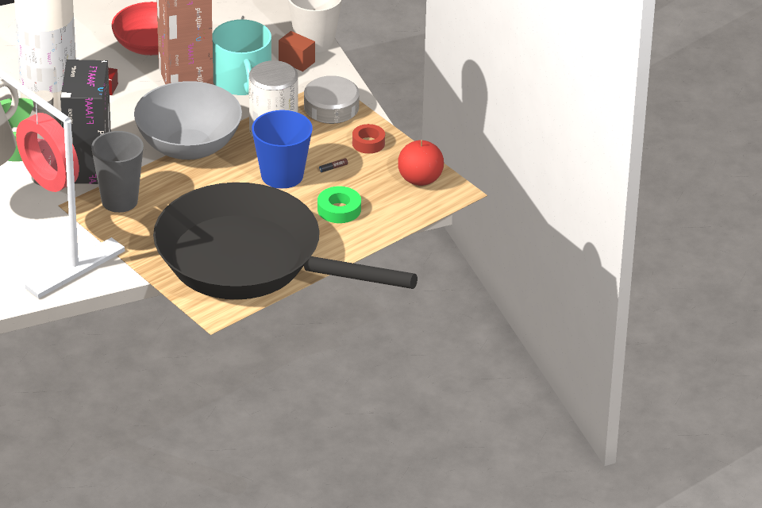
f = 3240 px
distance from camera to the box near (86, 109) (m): 4.75
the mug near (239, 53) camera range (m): 4.96
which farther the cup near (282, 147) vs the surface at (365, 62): surface at (365, 62)
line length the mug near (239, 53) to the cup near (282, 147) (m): 0.26
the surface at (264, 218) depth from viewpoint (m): 4.77
